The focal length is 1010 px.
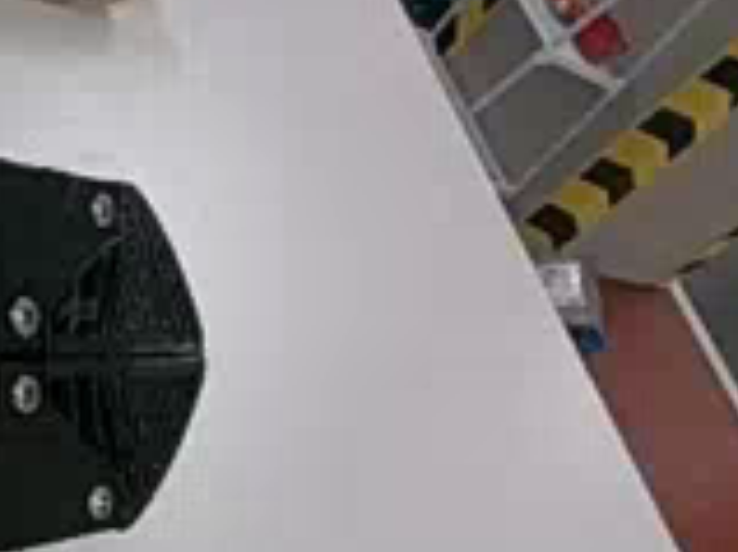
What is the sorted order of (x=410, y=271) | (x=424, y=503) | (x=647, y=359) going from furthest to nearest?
(x=647, y=359) > (x=410, y=271) > (x=424, y=503)

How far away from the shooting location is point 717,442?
8.994 ft

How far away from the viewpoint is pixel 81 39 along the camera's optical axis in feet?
1.62

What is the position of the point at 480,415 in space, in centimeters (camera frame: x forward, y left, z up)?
(51.1, -5.8, -7.1)

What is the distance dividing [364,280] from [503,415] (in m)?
0.10

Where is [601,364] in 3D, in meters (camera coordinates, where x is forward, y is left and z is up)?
(2.540, -0.600, -0.228)

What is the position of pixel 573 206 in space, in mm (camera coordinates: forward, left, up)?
(2486, -512, 173)

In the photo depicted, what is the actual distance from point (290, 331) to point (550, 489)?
15.9cm

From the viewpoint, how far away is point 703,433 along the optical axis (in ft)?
8.91

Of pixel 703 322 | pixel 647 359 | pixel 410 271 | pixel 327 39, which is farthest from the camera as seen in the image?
pixel 703 322

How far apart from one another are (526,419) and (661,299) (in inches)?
105.91

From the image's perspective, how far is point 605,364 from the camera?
8.379 ft

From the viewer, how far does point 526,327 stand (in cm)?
59.6

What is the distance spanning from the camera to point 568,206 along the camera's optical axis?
2491 mm

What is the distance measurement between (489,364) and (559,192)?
6.592 feet

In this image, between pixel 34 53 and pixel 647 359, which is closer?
pixel 34 53

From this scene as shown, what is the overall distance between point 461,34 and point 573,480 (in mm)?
2349

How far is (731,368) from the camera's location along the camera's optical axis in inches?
125.03

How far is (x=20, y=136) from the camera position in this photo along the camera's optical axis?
0.43 meters

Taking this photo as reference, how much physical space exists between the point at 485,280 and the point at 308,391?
0.19m

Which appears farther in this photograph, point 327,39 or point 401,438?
point 327,39

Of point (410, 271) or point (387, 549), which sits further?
point (410, 271)

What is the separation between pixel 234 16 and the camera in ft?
1.96
